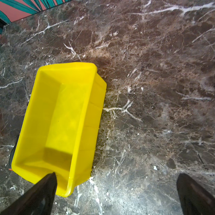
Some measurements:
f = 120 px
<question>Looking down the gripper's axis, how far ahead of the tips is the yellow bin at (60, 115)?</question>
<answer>Approximately 0.235m.</answer>
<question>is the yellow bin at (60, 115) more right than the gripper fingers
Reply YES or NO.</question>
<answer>NO</answer>
